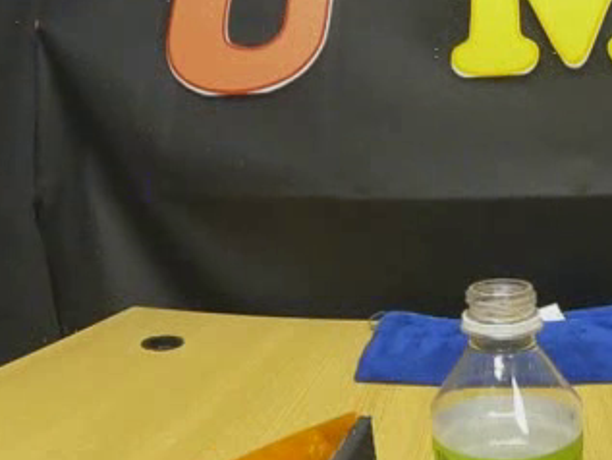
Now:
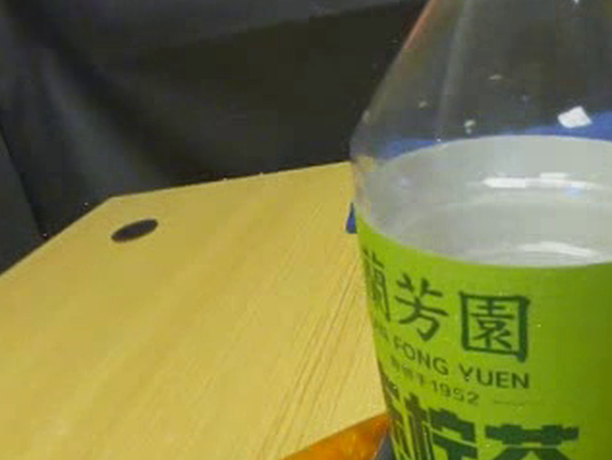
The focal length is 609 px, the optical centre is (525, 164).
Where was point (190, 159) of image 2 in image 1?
[215, 291]
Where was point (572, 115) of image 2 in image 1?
[525, 392]
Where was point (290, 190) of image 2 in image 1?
[305, 336]
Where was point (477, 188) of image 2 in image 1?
[484, 416]
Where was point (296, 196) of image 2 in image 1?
[311, 342]
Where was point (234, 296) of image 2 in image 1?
[256, 421]
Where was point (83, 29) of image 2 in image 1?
[135, 156]
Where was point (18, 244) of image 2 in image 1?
[34, 324]
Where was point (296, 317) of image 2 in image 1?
hidden
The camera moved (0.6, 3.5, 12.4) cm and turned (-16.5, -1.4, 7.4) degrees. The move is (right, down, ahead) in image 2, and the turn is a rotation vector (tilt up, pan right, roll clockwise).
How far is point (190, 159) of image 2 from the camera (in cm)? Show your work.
Same point in image 1: (215, 291)
Lens distortion: too large to triangulate
Depth ≈ 64.4 cm
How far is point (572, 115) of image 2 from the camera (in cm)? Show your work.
Same point in image 1: (525, 392)
Lens distortion: too large to triangulate
Depth ≈ 8.2 cm
